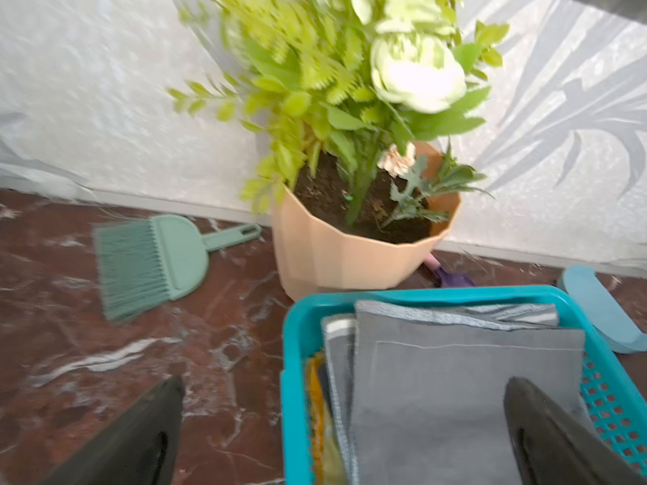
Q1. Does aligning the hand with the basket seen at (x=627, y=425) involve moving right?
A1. yes

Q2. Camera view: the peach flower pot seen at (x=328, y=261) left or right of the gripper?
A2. Left.

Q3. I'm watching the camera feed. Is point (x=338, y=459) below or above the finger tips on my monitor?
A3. In the picture, point (x=338, y=459) is below the finger tips.

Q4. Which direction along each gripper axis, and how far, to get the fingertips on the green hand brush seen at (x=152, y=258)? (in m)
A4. You'd move 0.230 m left, 0.144 m down and 0.270 m forward.

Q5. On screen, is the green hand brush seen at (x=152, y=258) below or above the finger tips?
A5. In the photo, the green hand brush seen at (x=152, y=258) is above the finger tips.

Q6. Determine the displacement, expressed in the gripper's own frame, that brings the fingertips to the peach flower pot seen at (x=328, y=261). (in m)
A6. Using the gripper's own axes, the move from the fingertips to the peach flower pot seen at (x=328, y=261) is 0.011 m left, 0.085 m down and 0.182 m forward.

